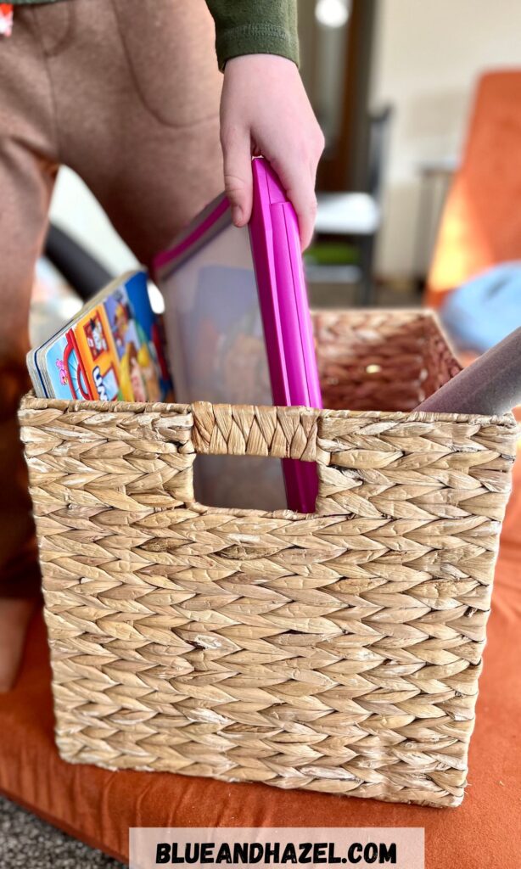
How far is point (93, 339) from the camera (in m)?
0.56
